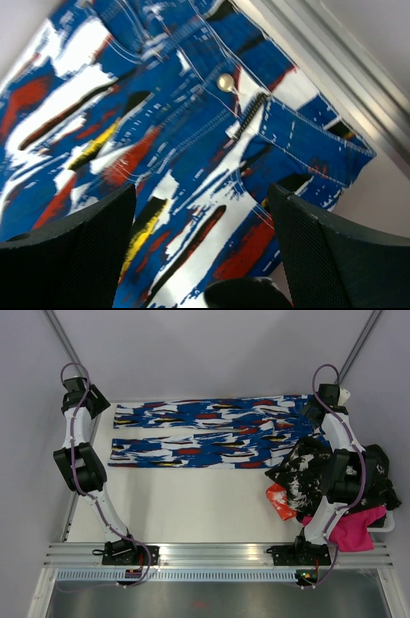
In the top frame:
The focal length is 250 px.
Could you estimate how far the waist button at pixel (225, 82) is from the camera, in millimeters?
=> 253 mm.
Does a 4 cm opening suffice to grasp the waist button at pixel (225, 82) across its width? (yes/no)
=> Yes.
